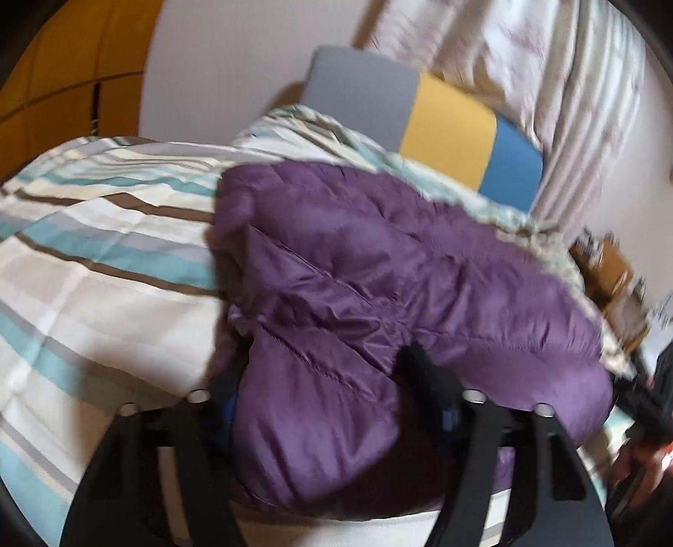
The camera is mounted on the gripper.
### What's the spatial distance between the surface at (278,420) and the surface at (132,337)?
About 9.7 centimetres.

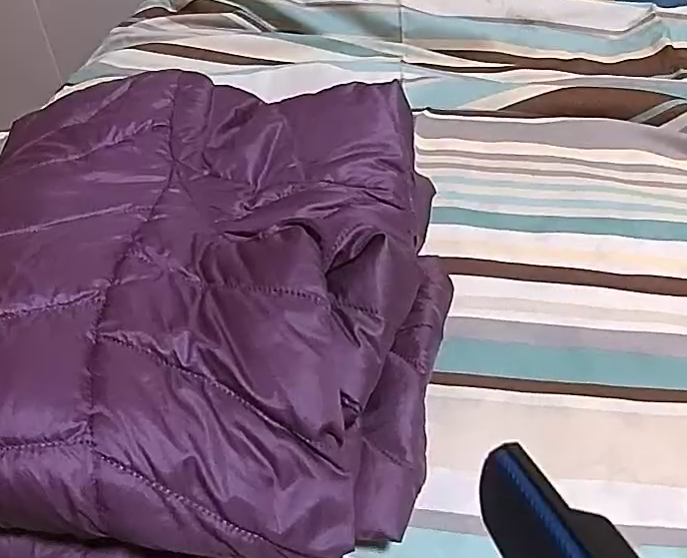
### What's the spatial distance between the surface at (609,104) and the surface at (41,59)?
About 146.5 centimetres.

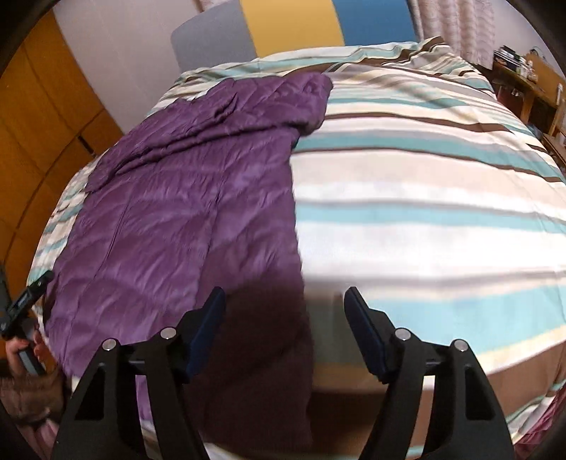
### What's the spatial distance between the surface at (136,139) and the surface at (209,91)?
About 20.4 centimetres.

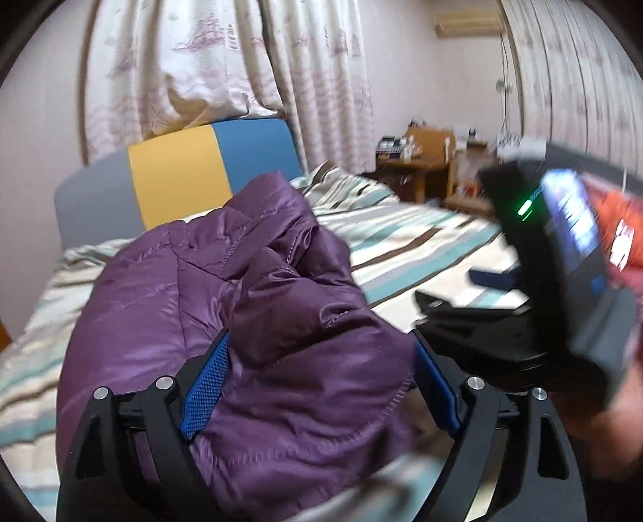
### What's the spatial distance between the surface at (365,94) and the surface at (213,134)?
About 104.2 centimetres.

